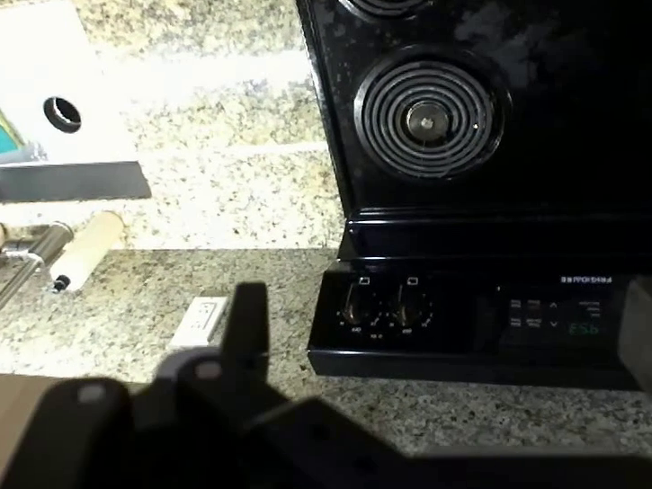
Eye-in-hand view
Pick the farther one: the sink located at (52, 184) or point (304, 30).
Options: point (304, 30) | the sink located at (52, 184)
the sink located at (52, 184)
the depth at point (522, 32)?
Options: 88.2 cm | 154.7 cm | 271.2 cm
88.2 cm
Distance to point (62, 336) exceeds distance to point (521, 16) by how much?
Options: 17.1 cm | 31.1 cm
31.1 cm
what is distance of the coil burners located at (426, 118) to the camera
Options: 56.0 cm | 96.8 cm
96.8 cm
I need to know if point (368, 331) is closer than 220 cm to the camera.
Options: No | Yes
Yes
